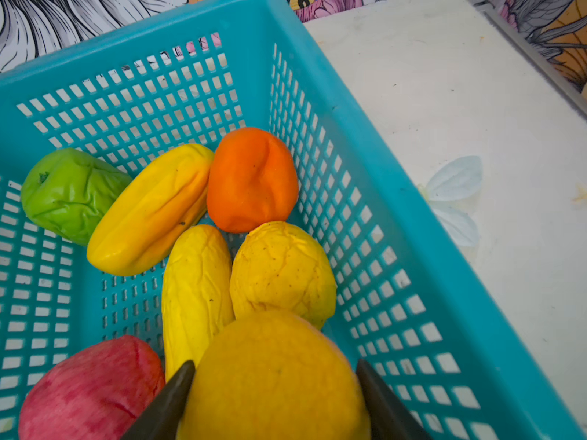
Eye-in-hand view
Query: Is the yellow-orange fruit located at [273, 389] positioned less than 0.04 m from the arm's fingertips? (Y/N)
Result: Y
